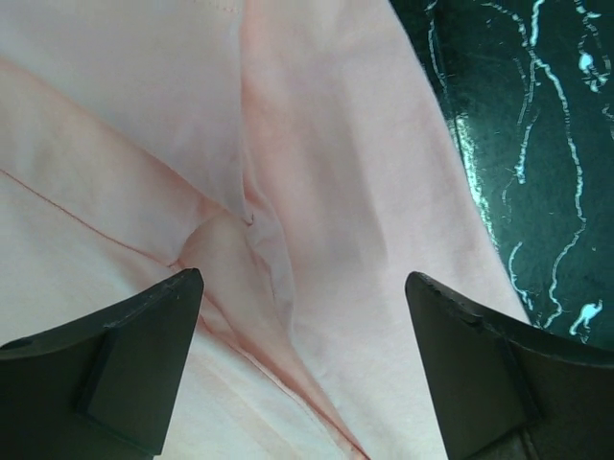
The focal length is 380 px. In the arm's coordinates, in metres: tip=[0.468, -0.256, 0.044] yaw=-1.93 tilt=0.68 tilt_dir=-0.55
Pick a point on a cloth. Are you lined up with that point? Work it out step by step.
Cloth: pixel (256, 143)
Where the gripper would land, going straight down: (298, 270)
Offset right in the image ≈ -0.017 m
Offset up in the image ≈ 0.054 m
Image right, in the arm's axes = (cos(yaw), sin(yaw)) = (cos(-1.93), sin(-1.93)) = (-0.352, -0.936)
Image up, in the arm's axes = (-sin(yaw), cos(yaw)) = (0.936, -0.352)
Move = offset right × image right + offset up × image up = -0.017 × (-0.352, -0.936) + 0.054 × (0.936, -0.352) = (0.057, -0.003) m
New position = tip + move = (0.468, -0.256) + (0.057, -0.003) = (0.525, -0.259) m
Length of the move = √(0.057² + (-0.003)²) = 0.057 m
Lined up (within 0.02 m)? 0.057 ≥ 0.02, so no
